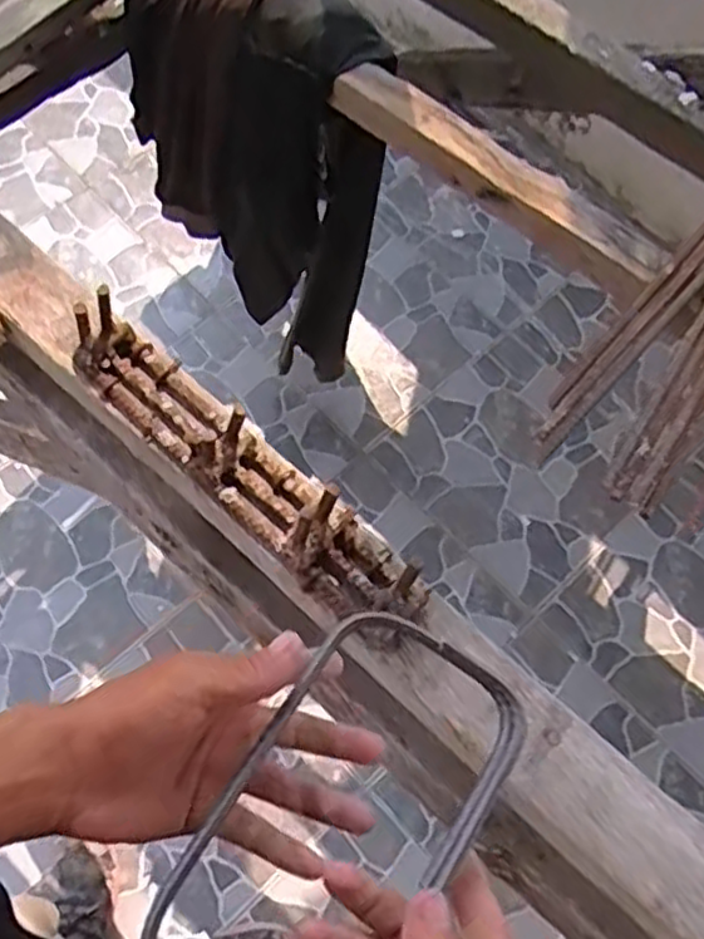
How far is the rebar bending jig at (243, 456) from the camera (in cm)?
64.3
